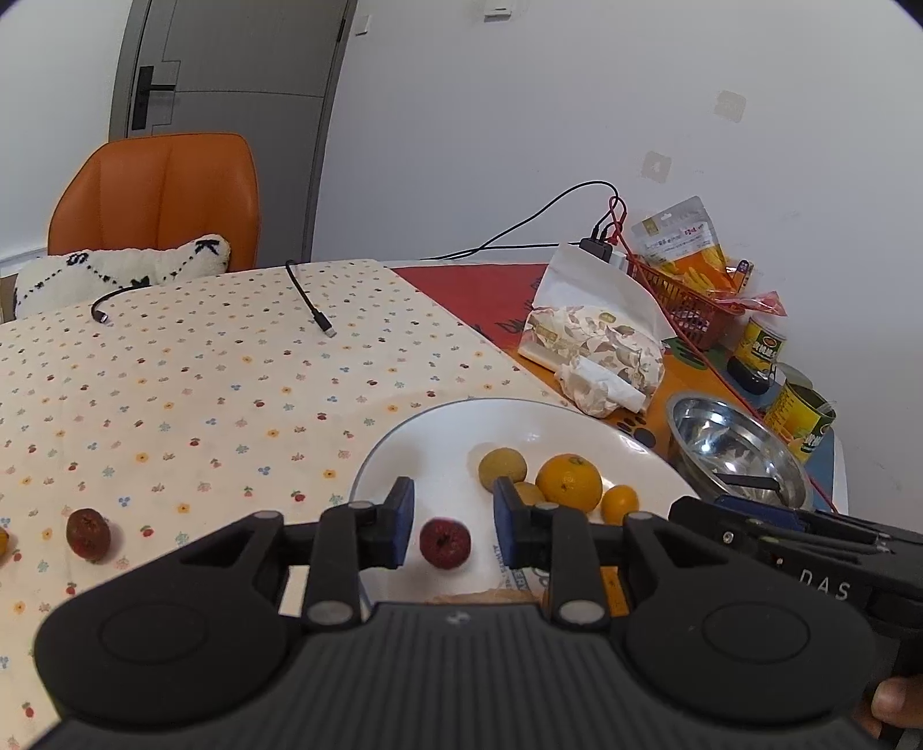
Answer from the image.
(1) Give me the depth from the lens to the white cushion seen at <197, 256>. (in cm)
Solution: The white cushion seen at <197, 256> appears at a camera distance of 62.0 cm.
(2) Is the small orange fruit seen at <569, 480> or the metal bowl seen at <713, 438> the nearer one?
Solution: Of the small orange fruit seen at <569, 480> and the metal bowl seen at <713, 438>, the camera is closer to the small orange fruit.
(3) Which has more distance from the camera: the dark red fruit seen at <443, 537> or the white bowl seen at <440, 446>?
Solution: For the white bowl seen at <440, 446> versus the dark red fruit seen at <443, 537>, the deeper object is the white bowl.
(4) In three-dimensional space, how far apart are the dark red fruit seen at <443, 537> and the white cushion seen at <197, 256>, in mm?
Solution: Going straight from the dark red fruit seen at <443, 537> to the white cushion seen at <197, 256> covers 685 mm.
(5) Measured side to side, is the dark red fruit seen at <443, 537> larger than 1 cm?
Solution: yep
